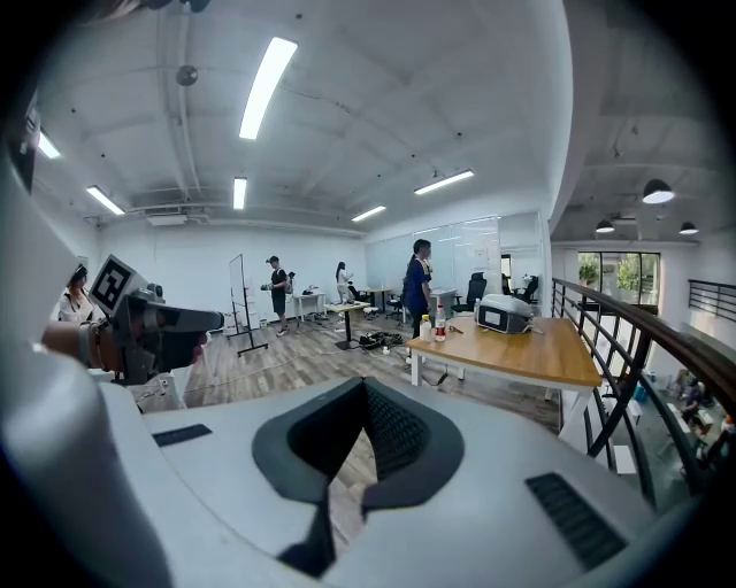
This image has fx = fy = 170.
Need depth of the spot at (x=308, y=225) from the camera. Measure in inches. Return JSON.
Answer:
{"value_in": 189.7}
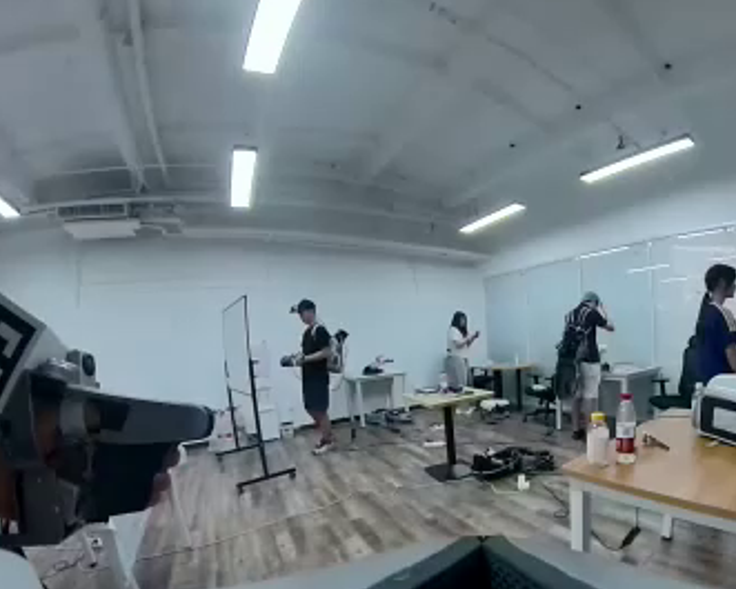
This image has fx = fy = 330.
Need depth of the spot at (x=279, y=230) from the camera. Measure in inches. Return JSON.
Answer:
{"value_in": 196.3}
